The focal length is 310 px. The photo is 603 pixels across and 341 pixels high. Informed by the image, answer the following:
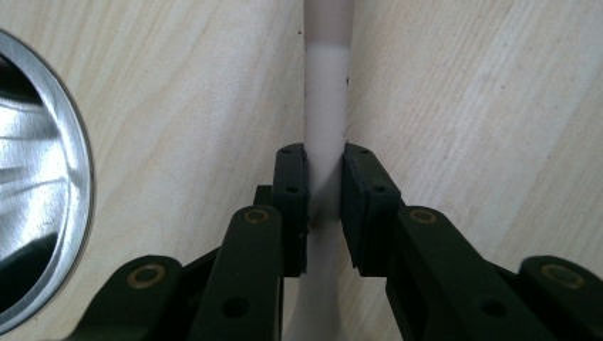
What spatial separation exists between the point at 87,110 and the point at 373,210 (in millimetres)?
128

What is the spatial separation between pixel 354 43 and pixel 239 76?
0.048m

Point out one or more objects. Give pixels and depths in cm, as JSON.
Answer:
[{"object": "utensil", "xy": [326, 142], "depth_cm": 9.4}]

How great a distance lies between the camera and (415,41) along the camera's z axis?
11.9cm

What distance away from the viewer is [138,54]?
0.422ft

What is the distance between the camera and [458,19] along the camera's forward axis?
117 millimetres

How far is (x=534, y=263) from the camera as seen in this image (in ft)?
0.203

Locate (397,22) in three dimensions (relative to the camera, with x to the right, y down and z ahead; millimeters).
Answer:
(37, -58, 119)

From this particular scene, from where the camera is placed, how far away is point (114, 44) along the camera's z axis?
0.129m

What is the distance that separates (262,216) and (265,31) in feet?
0.270

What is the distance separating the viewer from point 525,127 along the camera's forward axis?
0.383ft

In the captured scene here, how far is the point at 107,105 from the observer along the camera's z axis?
0.131m

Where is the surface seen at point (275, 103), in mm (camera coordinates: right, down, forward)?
(-11, -27, 125)

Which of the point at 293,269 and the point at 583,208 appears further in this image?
the point at 583,208

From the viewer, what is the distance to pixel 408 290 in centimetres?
7.2

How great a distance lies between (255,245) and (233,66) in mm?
86

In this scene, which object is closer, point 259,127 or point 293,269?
point 293,269
